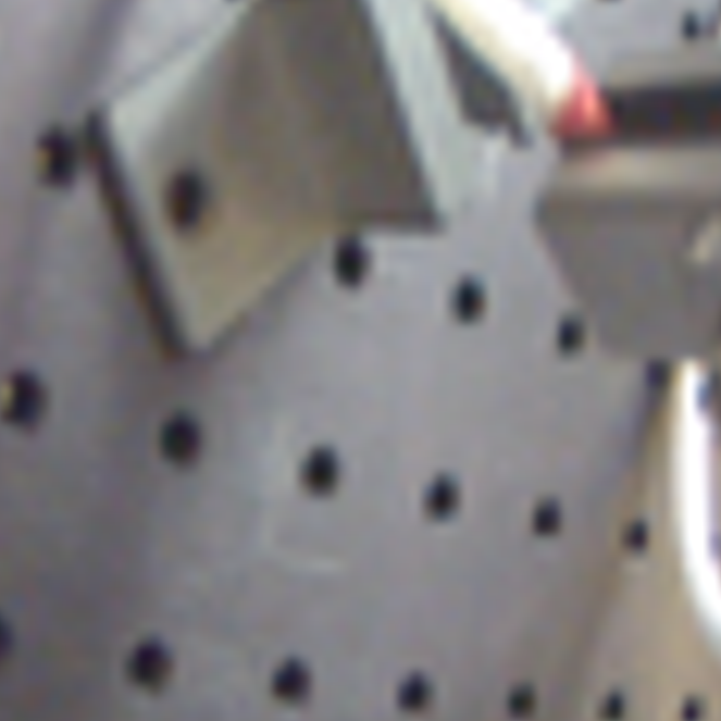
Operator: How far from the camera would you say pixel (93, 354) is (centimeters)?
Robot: 17.3 cm
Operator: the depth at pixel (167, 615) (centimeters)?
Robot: 18.2 cm
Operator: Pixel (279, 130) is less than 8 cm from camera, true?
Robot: No
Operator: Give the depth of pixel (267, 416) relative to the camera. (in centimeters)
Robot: 19.0 cm
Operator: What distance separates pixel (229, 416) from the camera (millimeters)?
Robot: 186 mm
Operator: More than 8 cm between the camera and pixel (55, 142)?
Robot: Yes
